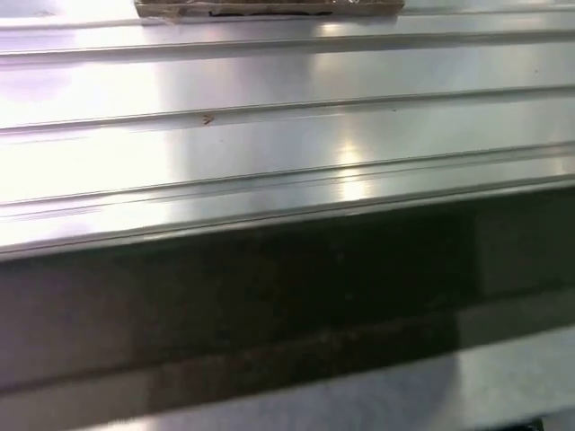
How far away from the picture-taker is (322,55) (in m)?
0.21

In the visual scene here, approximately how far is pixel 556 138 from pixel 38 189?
1.024 feet

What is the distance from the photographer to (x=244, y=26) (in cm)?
20.9

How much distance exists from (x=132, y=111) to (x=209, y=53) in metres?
0.06

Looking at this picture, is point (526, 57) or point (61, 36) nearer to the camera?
point (61, 36)

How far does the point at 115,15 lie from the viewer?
198mm

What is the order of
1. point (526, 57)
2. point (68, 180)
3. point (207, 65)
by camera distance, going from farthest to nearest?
point (526, 57)
point (207, 65)
point (68, 180)

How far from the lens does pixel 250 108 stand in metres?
0.21

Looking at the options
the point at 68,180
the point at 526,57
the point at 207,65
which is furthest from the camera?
the point at 526,57

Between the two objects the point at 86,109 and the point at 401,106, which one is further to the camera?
the point at 401,106

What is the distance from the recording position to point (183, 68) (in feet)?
0.66

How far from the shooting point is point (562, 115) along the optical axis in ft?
0.77

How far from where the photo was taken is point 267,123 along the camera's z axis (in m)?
0.21

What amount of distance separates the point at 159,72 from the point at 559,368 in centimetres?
29.0

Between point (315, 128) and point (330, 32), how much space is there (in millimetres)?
62

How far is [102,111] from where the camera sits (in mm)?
192

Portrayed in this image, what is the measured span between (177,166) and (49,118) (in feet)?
0.23

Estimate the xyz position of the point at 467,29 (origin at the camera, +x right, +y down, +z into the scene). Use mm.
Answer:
(120, -125, 231)

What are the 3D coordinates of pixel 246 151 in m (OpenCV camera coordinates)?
(-0.022, -0.038, 0.201)

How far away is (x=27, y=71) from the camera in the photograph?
0.615 ft

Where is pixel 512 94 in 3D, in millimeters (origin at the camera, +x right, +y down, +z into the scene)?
(150, -82, 232)

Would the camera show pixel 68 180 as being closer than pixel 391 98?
Yes

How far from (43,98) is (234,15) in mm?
115
